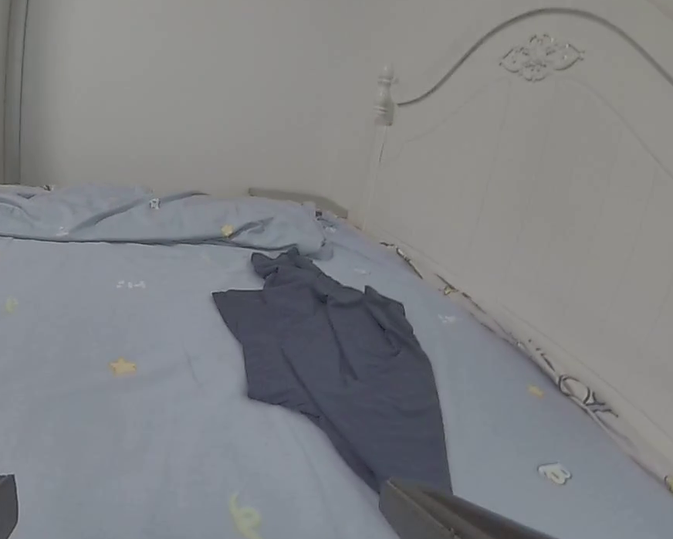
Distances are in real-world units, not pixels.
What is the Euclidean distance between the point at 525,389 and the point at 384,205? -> 83 centimetres
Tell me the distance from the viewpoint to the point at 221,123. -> 172 centimetres
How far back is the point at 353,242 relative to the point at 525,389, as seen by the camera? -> 58 centimetres
